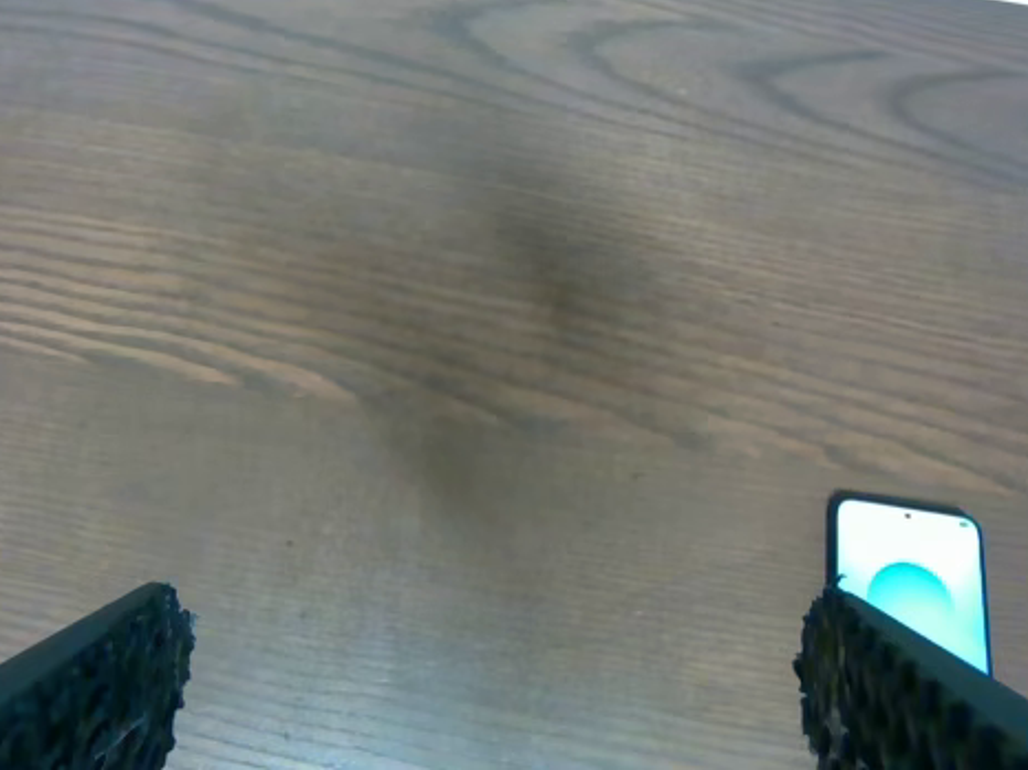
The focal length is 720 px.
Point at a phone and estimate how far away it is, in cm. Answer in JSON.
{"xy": [905, 548], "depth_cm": 35.0}
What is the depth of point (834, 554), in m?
0.349
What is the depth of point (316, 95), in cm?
43.0
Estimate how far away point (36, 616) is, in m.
0.320
